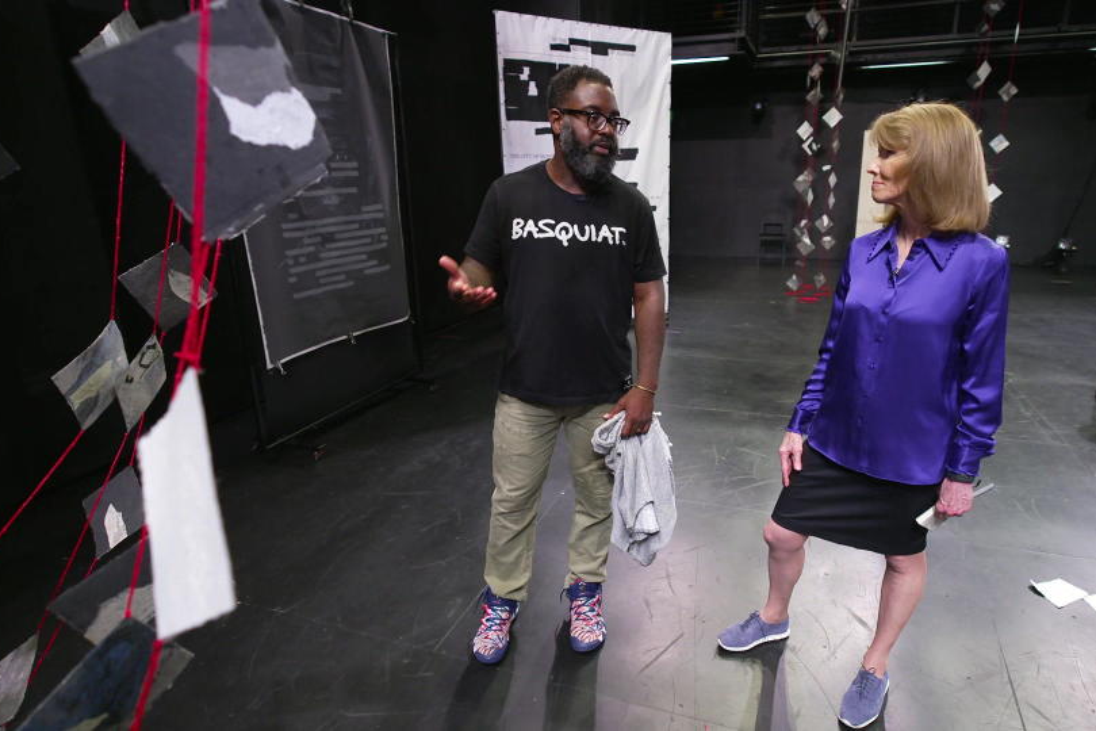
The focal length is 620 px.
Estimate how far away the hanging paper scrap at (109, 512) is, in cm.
91.4
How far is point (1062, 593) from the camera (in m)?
2.010
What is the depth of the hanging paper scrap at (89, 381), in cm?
89.0
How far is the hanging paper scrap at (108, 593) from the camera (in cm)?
65.9
